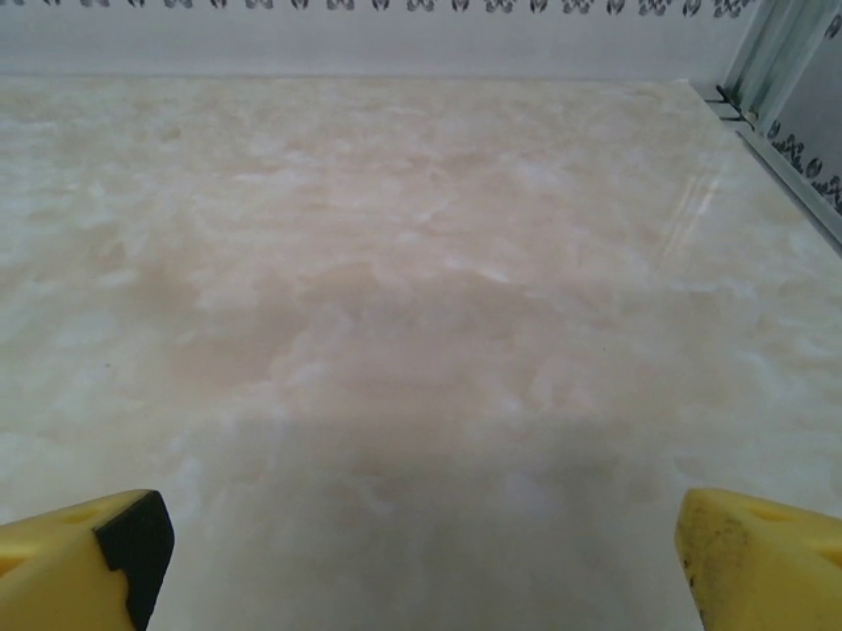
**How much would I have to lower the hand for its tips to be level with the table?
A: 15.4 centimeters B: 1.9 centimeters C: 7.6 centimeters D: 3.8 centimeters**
C

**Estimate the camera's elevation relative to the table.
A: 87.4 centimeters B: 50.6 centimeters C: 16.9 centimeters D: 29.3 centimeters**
C

